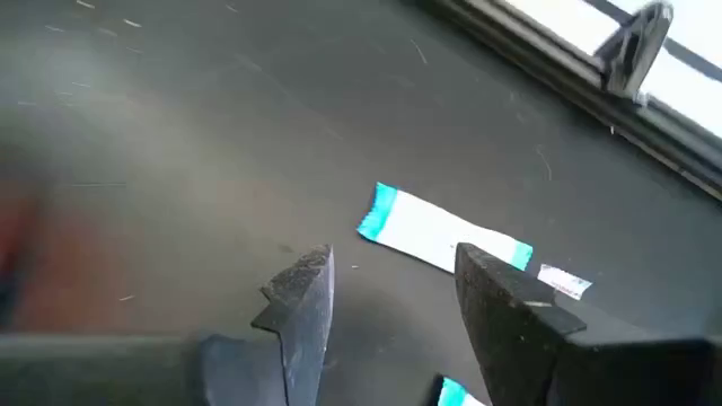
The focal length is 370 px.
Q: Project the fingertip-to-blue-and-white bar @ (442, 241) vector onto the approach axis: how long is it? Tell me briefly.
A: 92 mm from the fingertips.
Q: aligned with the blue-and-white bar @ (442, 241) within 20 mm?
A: no
